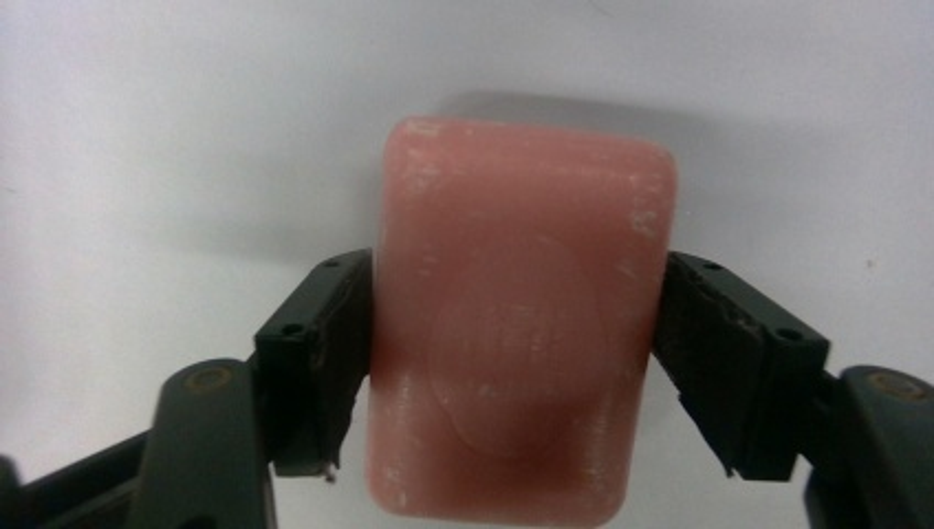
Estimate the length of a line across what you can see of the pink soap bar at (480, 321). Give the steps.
Physical size ≈ 4.6 cm
Endpoints: (376, 313), (650, 335)
Apparent size = √((650 − 376)² + (335 − 313)²) = 275 px
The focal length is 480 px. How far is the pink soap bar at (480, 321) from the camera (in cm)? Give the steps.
Distance from the camera = focal length × physical size ÷ apparent size = 480 × 4.6 ÷ 275 = 8.0 cm
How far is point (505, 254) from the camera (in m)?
0.075
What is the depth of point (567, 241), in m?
0.075
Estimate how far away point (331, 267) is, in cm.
8.5
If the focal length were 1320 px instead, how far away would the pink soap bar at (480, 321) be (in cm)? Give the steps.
Distance from the camera = focal length × physical size ÷ apparent size = 1320 × 4.6 ÷ 275 = 22.1 cm
